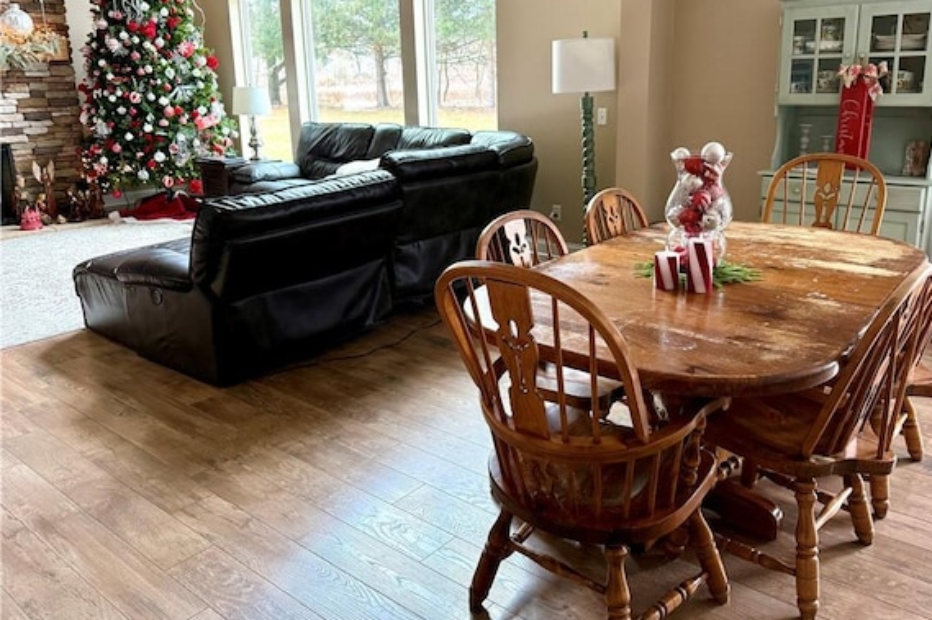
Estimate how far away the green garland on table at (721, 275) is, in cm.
222.1
